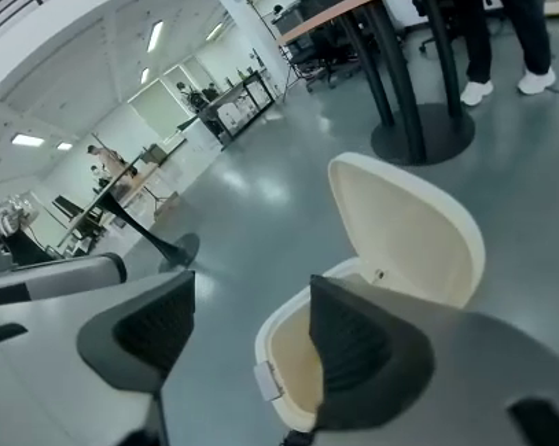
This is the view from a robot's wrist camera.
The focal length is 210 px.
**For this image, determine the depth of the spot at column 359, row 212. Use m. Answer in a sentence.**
I'd say 0.251 m.

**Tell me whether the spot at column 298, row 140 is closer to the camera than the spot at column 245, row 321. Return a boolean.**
False

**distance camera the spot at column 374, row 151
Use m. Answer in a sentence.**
The depth is 1.065 m.

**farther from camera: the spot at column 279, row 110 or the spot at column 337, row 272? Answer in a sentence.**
The more distant is the spot at column 279, row 110.

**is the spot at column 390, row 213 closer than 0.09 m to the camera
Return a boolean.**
False

